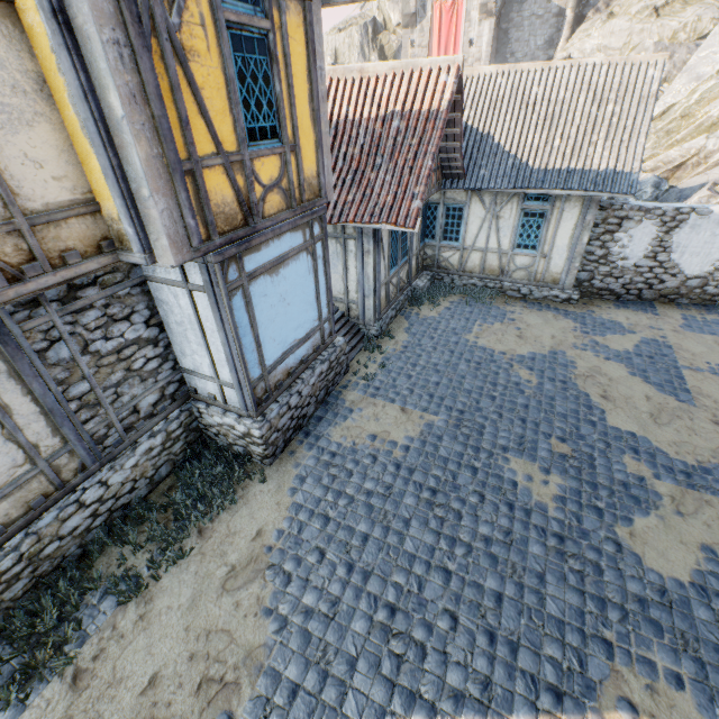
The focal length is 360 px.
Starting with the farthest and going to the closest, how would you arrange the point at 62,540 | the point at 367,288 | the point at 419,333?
the point at 419,333 → the point at 367,288 → the point at 62,540

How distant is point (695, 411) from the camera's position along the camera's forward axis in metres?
7.68

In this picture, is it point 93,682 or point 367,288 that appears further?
point 367,288

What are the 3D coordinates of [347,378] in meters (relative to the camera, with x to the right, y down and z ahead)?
(-0.30, 0.46, 9.00)

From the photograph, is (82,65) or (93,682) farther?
(93,682)

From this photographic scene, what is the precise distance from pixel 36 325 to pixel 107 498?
289 centimetres

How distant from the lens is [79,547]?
215 inches

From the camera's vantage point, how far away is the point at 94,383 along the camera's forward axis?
5289mm

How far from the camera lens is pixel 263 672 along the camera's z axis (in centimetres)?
433

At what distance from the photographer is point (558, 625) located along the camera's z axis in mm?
4633

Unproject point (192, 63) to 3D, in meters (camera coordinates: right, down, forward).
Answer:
(-1.88, -3.34, 4.05)

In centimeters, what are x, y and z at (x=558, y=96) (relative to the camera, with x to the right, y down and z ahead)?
(583, -770, 1051)

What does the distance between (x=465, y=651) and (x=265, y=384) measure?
4.84 meters

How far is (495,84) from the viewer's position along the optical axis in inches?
442

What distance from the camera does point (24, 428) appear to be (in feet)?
15.2

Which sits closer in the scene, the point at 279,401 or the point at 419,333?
the point at 279,401

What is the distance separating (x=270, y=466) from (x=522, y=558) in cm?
448

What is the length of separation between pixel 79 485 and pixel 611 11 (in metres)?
48.1

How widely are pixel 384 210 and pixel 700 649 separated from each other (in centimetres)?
867

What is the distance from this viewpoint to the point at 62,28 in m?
3.22

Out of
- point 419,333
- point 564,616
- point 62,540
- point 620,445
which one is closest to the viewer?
point 564,616

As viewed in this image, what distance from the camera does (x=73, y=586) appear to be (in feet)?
16.8

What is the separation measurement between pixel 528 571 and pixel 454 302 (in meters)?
8.67
